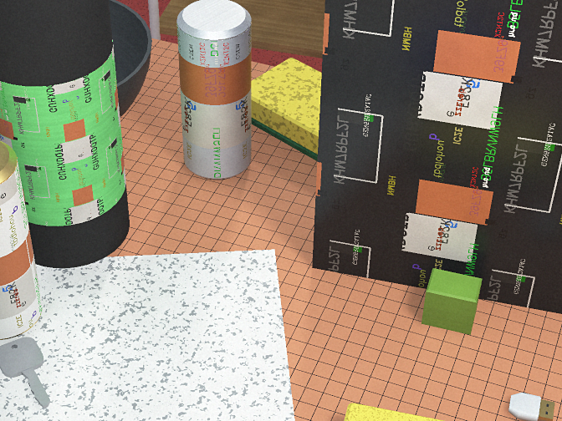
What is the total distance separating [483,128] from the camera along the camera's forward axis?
0.692 metres

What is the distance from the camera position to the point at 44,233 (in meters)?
0.779

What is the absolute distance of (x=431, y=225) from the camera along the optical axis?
0.752 metres

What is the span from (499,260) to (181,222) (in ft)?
0.776

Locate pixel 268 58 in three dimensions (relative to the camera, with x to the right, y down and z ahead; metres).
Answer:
(-0.025, -0.289, 2.161)

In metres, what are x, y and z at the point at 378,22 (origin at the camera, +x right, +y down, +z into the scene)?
(0.057, -0.110, 0.663)

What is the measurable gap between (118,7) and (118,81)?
0.198 feet

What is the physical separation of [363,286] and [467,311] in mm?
82

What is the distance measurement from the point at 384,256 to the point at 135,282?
6.83 inches

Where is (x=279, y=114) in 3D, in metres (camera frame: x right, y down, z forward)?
(-0.001, -0.076, 0.900)

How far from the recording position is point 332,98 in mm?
706

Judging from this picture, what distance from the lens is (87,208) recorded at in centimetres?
77.1

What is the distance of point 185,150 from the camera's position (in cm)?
87.4

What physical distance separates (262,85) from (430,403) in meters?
0.328

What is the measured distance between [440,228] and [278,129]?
20.6cm

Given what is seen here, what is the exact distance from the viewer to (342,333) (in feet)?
2.487

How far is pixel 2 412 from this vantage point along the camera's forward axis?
70.2 centimetres

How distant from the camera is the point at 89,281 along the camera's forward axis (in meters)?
0.790
